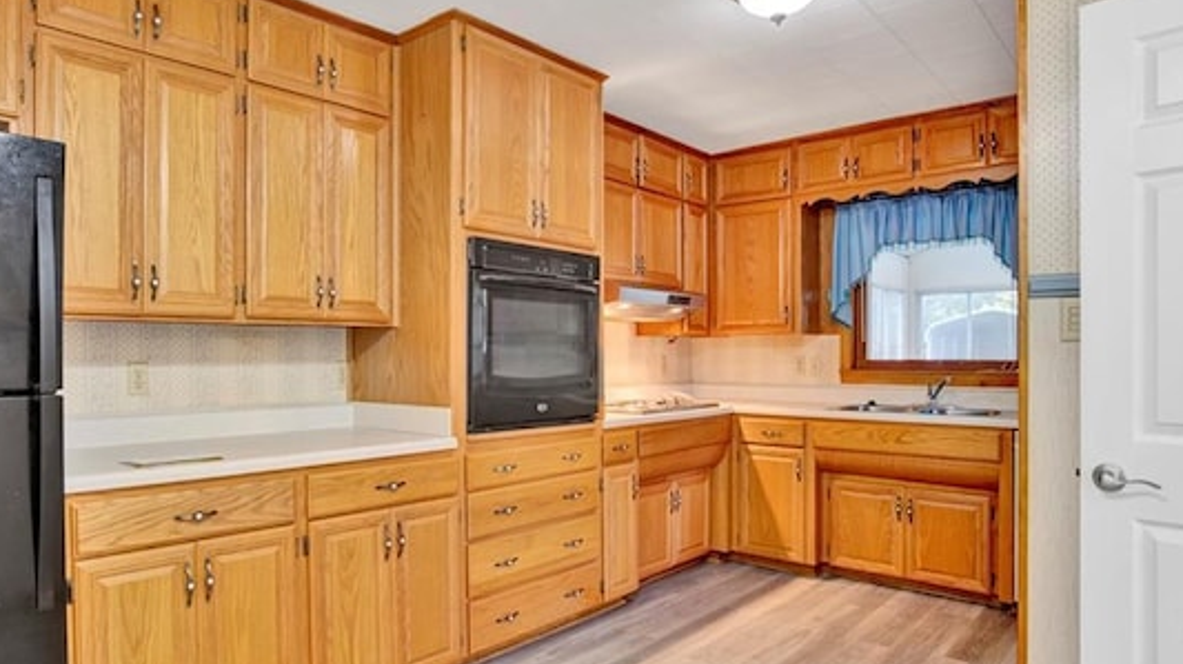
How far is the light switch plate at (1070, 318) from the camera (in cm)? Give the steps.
Edge pixels: (1070, 298), (1070, 342)
Actual span ≈ 11.3 cm
Span in the image = 342 − 298 = 44 px
Focal length ≈ 760 px
Distance from the camera = focal length × actual span / span in the image = 760 × 11.3 / 44 = 195.2 cm
